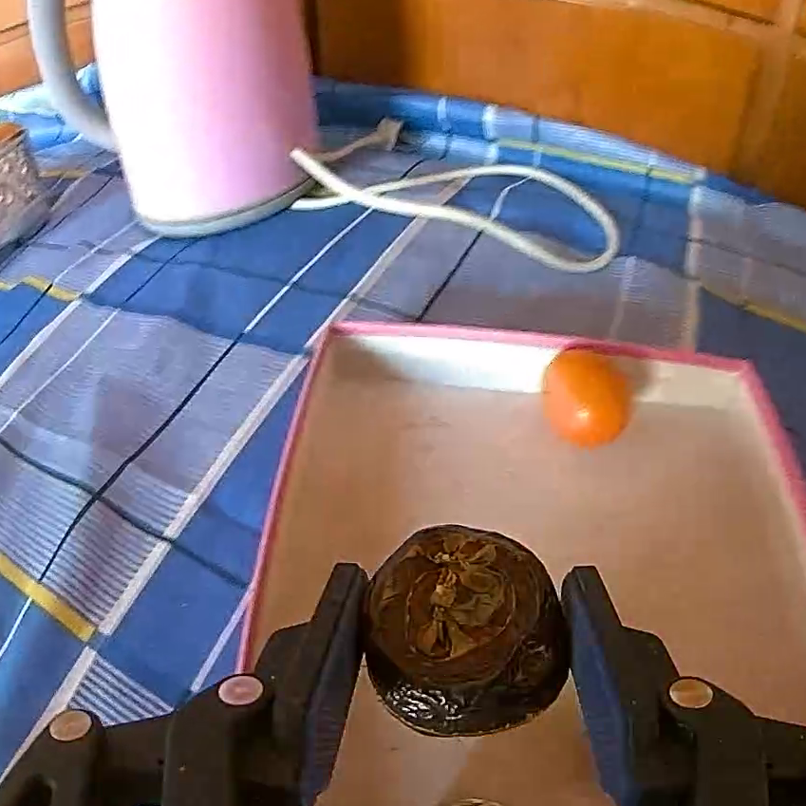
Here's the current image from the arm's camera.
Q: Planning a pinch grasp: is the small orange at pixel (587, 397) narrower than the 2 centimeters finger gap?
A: No
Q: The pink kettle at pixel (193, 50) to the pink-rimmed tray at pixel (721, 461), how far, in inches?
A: ~14.2 inches
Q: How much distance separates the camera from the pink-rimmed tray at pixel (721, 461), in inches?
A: ~9.4 inches
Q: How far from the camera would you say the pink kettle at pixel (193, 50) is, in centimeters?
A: ~26.4 centimeters
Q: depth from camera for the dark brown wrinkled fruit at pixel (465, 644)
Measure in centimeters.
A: ~10.0 centimeters
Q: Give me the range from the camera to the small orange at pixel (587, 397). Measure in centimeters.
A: ~22.4 centimeters
